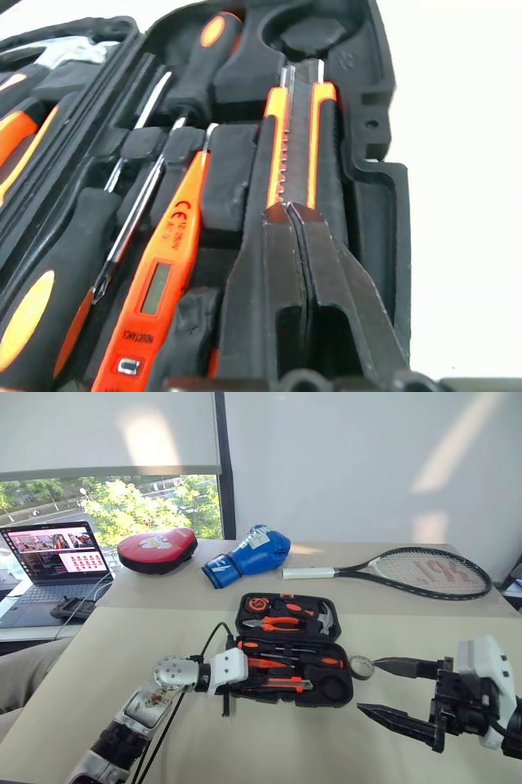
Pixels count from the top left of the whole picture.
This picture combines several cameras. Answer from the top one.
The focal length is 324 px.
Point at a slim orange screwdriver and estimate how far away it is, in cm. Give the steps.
Position in the image: (156, 277)
Endpoints: (144, 253), (191, 272)
Span in the image = √((191 − 144)² + (272 − 253)²) = 51 px
True span ≈ 1.7 cm
Distance = focal length × true span ÷ span in the image = 324 × 1.7 ÷ 51 = 10.8 cm
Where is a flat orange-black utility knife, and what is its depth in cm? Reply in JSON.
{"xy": [278, 110], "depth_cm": 12.3}
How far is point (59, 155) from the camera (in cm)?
14.4
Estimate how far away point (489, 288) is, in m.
0.10
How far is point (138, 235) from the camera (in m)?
0.12
